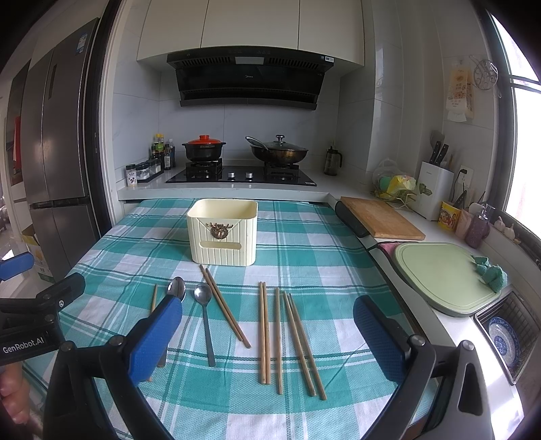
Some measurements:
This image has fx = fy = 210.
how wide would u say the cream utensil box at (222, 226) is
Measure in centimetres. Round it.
about 16 centimetres
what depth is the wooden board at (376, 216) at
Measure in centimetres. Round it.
about 64 centimetres
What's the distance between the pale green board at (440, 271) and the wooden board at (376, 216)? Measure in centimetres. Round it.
about 31 centimetres
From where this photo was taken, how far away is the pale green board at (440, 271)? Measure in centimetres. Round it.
about 37 centimetres
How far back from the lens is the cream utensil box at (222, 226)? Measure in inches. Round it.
about 18 inches
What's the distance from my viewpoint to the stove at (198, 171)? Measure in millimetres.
about 1067 millimetres
